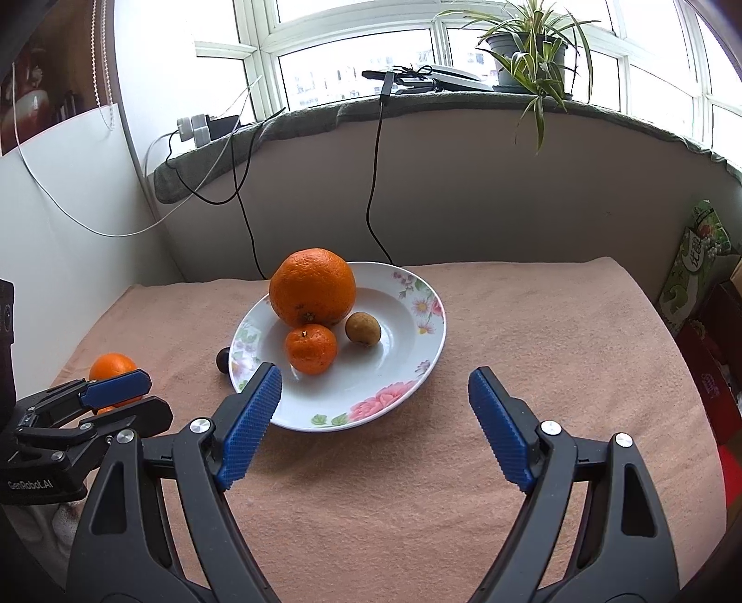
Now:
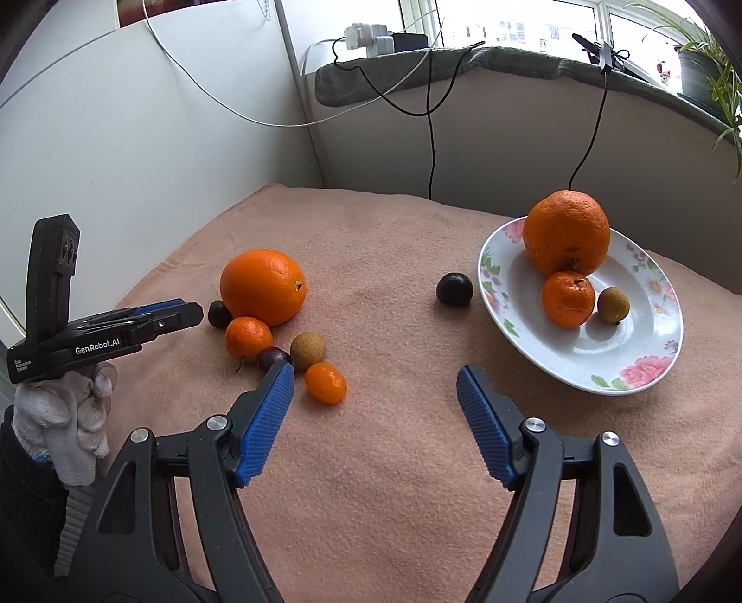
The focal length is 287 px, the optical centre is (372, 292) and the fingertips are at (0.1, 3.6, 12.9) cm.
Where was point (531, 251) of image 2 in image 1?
[278, 315]
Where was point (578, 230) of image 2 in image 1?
[299, 289]
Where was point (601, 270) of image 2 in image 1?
[367, 305]
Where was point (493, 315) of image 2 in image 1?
[232, 380]
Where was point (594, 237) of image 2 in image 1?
[317, 289]
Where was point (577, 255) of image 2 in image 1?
[307, 310]
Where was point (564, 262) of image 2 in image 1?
[301, 317]
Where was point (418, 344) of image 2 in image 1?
[207, 409]
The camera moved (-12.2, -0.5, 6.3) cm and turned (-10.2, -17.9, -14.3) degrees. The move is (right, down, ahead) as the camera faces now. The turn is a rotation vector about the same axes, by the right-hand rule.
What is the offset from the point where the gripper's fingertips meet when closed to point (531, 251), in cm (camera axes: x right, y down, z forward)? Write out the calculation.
Match in image 1: (278, 315)
Lens distortion: too large to triangulate
Depth ≈ 19.0 cm
Right of the camera ≈ 11.9 cm
Down from the camera ≈ -3.1 cm
From the fingertips = (right, down, depth) - fingertips = (11.9, -3.1, 19.0) - (0.1, 3.6, 12.9) = (11.8, -6.7, 6.1) cm
Between the fingers? no
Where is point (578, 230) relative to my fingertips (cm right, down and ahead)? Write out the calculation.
Match in image 1: (299, 289)
Lens distortion: too large to triangulate
Depth ≈ 15.6 cm
Right of the camera ≈ 14.1 cm
Down from the camera ≈ -4.3 cm
From the fingertips = (right, down, depth) - fingertips = (14.1, -4.3, 15.6) - (0.1, 3.6, 12.9) = (14.0, -7.9, 2.7) cm
Between the fingers? no
